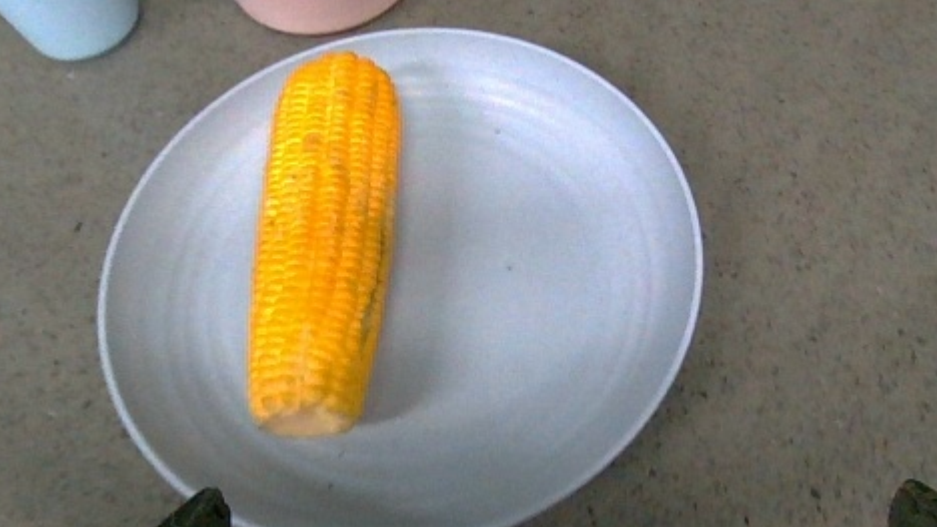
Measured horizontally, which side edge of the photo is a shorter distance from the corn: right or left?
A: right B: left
B
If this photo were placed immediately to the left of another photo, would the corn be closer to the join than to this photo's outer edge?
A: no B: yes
A
